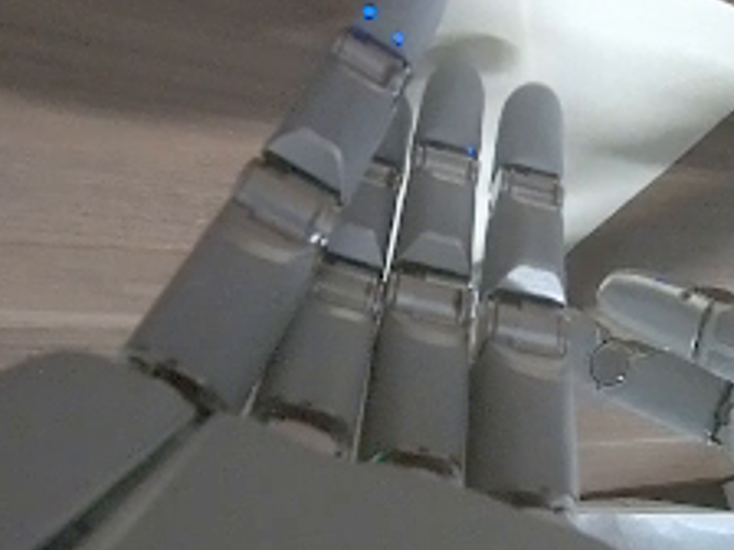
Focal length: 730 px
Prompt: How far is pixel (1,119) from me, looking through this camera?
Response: 179 mm

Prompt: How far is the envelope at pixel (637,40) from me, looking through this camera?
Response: 176 mm

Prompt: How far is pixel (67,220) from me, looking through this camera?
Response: 214 mm

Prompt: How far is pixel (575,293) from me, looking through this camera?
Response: 290 mm

